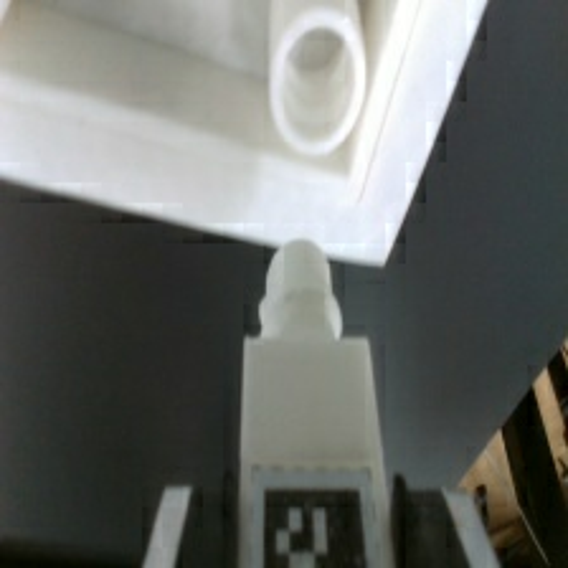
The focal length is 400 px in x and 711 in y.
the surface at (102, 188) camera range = 152 millimetres.
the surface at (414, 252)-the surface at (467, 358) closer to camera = The surface at (414, 252).
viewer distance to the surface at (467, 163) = 193 millimetres.
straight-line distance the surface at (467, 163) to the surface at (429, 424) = 151 millimetres.
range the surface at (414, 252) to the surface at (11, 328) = 233 millimetres.
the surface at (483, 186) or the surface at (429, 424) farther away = The surface at (429, 424).
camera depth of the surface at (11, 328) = 235 millimetres.
